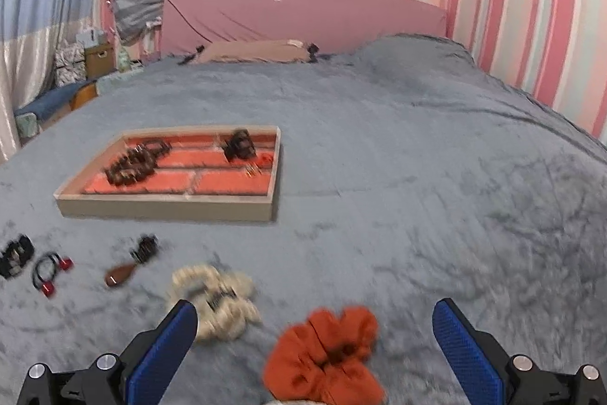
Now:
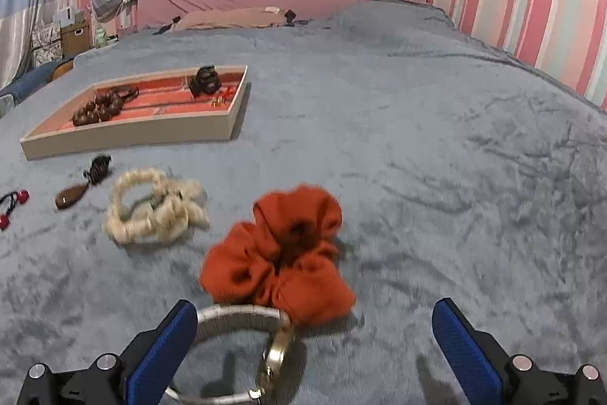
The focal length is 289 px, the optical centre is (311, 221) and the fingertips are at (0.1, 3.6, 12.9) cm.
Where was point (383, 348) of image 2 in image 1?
out of view
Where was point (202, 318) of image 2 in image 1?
out of view
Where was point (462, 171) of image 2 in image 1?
[480, 255]
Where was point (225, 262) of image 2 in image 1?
[284, 368]
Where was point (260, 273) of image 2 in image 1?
[313, 379]
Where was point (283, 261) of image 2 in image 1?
[328, 362]
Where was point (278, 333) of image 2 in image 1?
out of view
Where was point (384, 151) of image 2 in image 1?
[412, 237]
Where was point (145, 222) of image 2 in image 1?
[208, 325]
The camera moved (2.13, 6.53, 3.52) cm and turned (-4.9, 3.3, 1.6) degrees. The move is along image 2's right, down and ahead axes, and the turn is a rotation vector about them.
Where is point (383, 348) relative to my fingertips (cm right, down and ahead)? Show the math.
Match in image 1: out of view, so can't triangulate
Depth ≈ 15.6 cm
Right of the camera ≈ 4.3 cm
Down from the camera ≈ 7.5 cm
From the fingertips = (right, down, depth) - fingertips = (4.3, 7.5, 15.6) - (0.1, 3.6, 12.9) = (4.2, 3.9, 2.7) cm
Between the fingers? no
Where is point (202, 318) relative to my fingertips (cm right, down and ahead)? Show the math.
Match in image 1: out of view, so can't triangulate
Depth ≈ 13.9 cm
Right of the camera ≈ -5.8 cm
Down from the camera ≈ 5.1 cm
From the fingertips = (right, down, depth) - fingertips = (-5.8, 5.1, 13.9) - (0.1, 3.6, 12.9) = (-5.9, 1.5, 1.0) cm
Between the fingers? no
